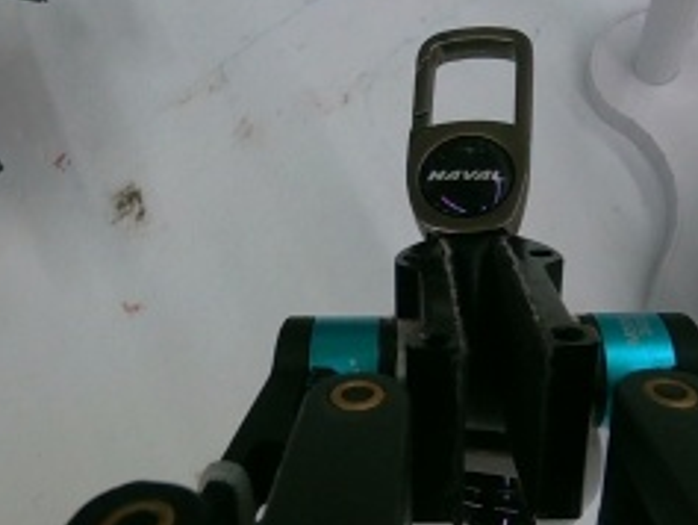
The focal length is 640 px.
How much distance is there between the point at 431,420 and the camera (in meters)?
0.079

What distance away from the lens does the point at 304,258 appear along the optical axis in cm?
31.4

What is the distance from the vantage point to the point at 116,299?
1.107ft

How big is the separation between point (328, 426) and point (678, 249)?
0.241 metres

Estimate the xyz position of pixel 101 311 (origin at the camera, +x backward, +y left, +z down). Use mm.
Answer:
(-338, 125, 25)

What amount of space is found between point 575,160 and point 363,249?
106 mm

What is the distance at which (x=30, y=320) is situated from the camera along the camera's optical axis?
1.143 feet

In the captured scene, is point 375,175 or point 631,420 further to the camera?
point 375,175

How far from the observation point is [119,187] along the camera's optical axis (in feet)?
1.156

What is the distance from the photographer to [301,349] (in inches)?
3.62

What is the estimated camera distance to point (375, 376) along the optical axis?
0.252ft

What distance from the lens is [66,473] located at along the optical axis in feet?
1.063

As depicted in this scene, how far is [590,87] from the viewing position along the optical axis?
11.37 inches

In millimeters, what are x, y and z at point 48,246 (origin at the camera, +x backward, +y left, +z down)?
(-356, 159, -9)

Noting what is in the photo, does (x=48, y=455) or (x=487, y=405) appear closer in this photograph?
(x=487, y=405)

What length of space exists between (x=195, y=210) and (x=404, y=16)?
0.480 ft

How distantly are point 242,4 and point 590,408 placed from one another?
33.4cm

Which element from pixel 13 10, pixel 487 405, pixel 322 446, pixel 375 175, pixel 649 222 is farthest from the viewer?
pixel 13 10

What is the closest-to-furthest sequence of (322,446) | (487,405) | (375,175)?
(322,446)
(487,405)
(375,175)

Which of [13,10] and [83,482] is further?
[13,10]

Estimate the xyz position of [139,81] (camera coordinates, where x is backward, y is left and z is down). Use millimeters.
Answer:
(-364, 114, -100)

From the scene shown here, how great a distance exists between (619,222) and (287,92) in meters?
0.178

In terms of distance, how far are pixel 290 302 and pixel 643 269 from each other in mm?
162
